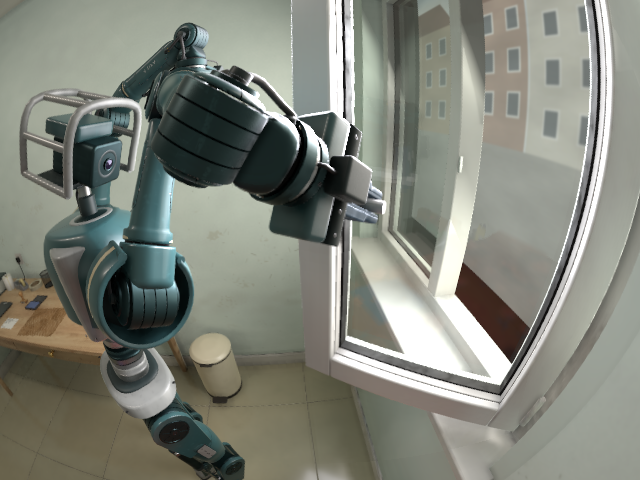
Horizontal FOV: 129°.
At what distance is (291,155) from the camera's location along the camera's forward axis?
0.595 ft

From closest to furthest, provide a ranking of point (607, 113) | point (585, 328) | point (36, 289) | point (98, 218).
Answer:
point (607, 113) → point (585, 328) → point (98, 218) → point (36, 289)

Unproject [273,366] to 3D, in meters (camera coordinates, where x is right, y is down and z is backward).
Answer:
(-0.313, 0.852, -1.772)

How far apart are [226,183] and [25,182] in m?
1.952

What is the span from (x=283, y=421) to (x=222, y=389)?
1.326 ft

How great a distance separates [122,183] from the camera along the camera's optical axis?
1176 mm

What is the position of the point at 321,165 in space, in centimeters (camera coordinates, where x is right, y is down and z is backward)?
(0.1, -5.4, -20.0)

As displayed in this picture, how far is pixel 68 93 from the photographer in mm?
350

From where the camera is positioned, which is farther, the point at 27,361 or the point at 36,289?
the point at 27,361

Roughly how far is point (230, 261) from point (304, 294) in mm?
1042

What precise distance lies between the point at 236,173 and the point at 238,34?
1.218 metres

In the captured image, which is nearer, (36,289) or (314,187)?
(314,187)

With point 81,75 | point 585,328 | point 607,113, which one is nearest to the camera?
point 607,113

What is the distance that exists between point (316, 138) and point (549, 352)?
0.422 meters

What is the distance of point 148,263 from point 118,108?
458 millimetres

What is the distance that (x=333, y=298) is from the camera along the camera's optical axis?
0.476m

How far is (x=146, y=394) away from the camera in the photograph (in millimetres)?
510

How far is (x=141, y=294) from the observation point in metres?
0.331

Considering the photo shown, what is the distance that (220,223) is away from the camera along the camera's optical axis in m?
1.345

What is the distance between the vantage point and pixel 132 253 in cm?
32.8

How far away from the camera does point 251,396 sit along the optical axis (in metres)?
1.538

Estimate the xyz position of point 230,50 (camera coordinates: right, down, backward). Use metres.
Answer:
(-0.391, -0.829, -1.012)

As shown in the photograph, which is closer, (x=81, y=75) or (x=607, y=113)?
(x=607, y=113)
